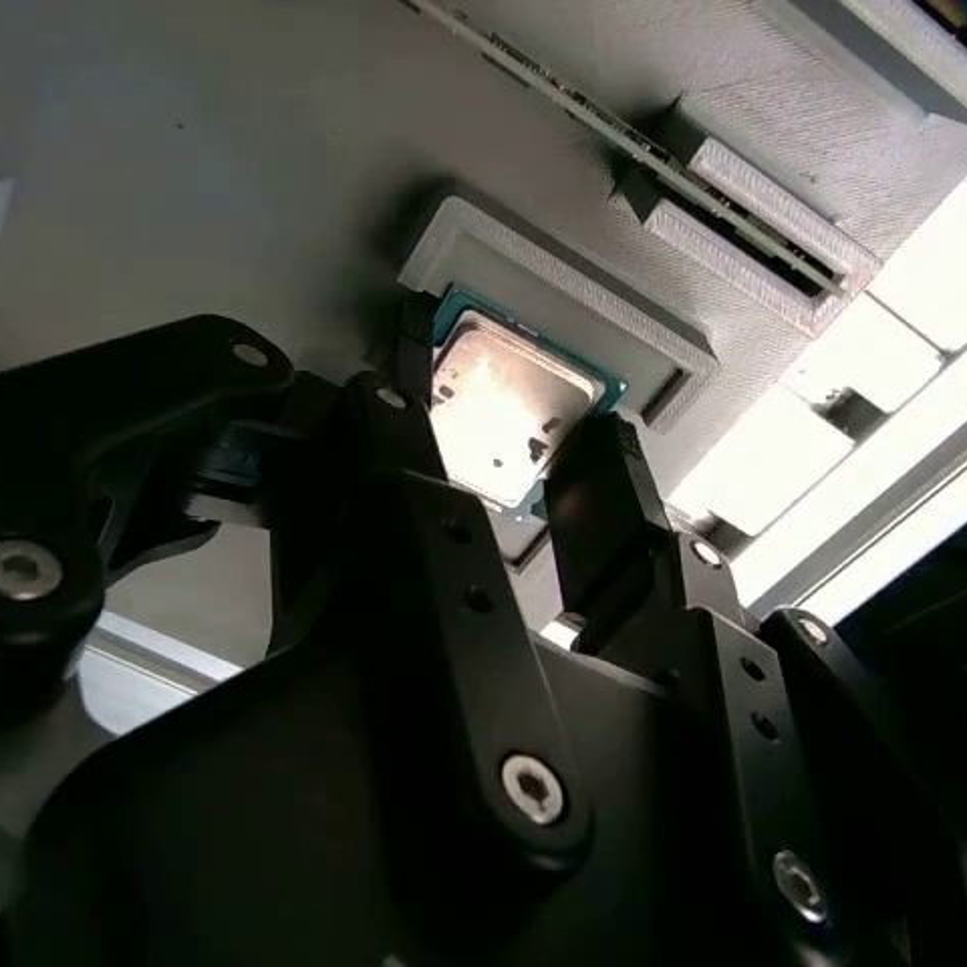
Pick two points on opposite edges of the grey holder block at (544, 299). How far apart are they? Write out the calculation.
True span: about 5.8 cm
Endpoints: (424, 229), (700, 391)
Span in the image = sqrt((700 - 424)^2 + (391 - 229)^2) = 320 px
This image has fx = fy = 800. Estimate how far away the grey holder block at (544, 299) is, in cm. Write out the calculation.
Depth = focal length * true span / span in the image = 800 * 5.8 / 320 = 14.5 cm
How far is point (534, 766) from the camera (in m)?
0.067
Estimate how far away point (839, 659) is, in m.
0.111
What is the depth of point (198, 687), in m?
0.225
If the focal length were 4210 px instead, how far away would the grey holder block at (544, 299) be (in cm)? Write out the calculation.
Depth = focal length * true span / span in the image = 4210 * 5.8 / 320 = 76.3 cm
